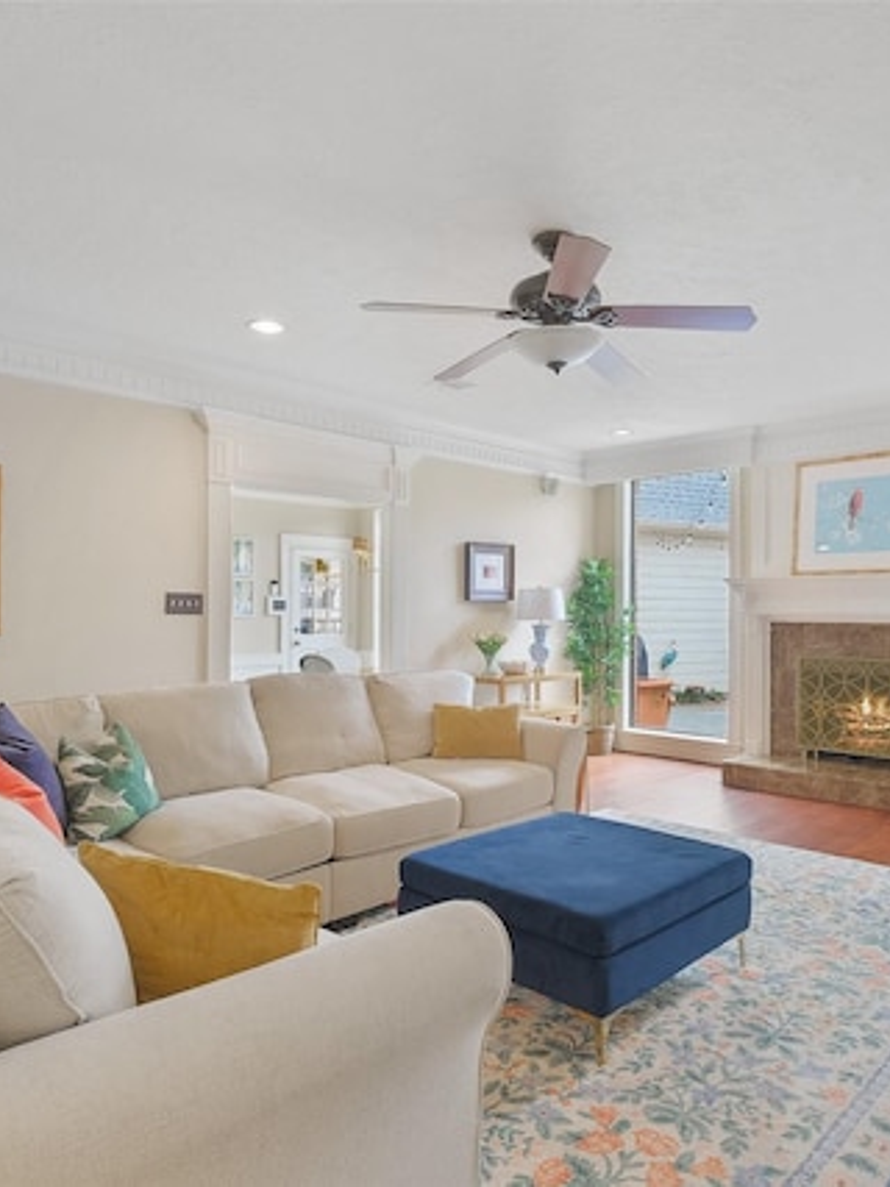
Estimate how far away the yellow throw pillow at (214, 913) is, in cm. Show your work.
Endpoints: (77, 856), (322, 902)
Actual size ≈ 39.1 cm
Size in the image = √((322 - 77)² + (902 - 856)²) = 249 px
Focal length ≈ 810 px
Distance = focal length · actual size / size in the image = 810 · 39.1 / 249 = 127.2 cm
